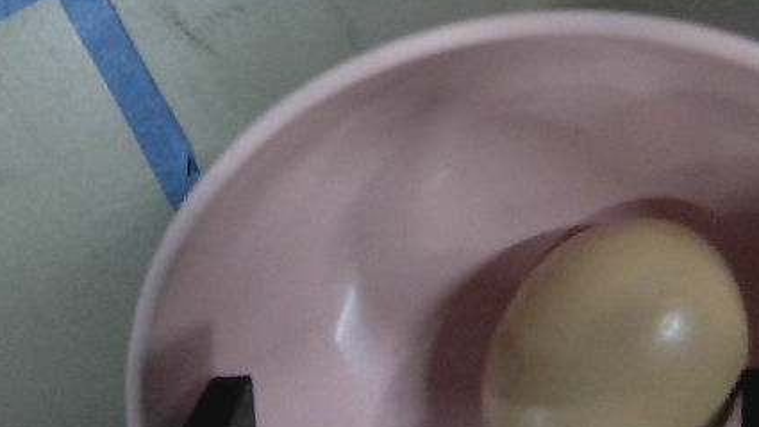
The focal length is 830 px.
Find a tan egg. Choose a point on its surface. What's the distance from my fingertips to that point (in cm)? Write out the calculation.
Where the fingertips would meet: pixel (491, 394), depth ~ 16.0 cm
Tan egg: pixel (620, 345), depth ~ 14.0 cm
Ahead = object depth - fingertip depth = 14.0 - 16.0 = -2.0 cm
Right of the fingertips ~ 2.0 cm
Down from the fingertips ~ -1.6 cm
Total distance = sqrt(ahead**2 + right**2 + down**2) = sqrt((-2.0)**2 + 2.0**2 + (-1.6)**2) = 3.2 cm
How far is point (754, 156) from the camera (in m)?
0.144
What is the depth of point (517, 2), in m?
0.164
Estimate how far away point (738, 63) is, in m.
0.124
